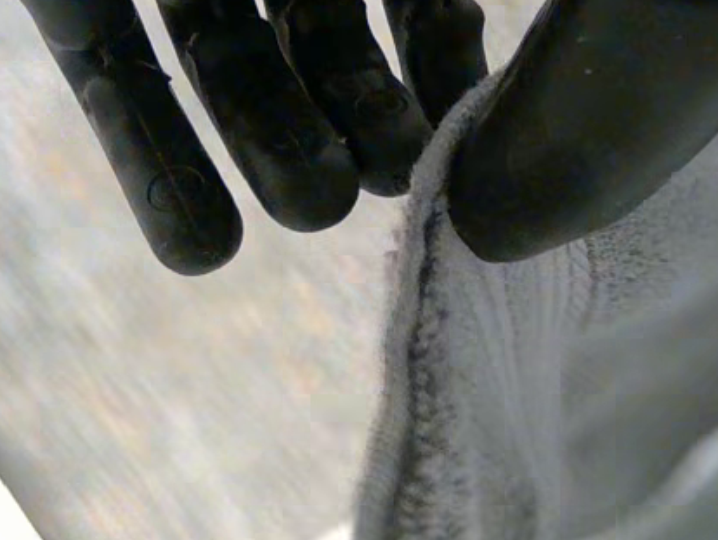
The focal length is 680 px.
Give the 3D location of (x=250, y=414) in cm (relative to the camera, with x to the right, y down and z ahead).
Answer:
(-9.8, 13.1, 62.6)

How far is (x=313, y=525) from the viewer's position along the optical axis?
645 mm

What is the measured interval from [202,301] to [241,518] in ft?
0.67

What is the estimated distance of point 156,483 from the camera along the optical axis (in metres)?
0.62

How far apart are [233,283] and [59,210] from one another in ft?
0.51

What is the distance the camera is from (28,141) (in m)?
0.58

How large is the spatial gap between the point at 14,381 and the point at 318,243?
0.928 ft

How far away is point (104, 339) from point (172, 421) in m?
0.09

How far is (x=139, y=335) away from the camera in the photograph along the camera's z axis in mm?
604

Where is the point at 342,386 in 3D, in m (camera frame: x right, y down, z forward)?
(-0.015, 0.108, 0.636)

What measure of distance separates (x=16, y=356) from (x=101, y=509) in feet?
0.50

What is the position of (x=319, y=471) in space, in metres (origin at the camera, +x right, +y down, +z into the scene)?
(-0.036, 0.188, 0.641)

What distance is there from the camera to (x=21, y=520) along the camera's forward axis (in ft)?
1.95

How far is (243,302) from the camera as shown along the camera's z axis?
614 millimetres

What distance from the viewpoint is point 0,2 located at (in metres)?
0.56

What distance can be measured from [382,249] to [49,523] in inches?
14.89

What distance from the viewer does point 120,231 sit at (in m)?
0.59

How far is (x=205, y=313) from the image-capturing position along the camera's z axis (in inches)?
24.04
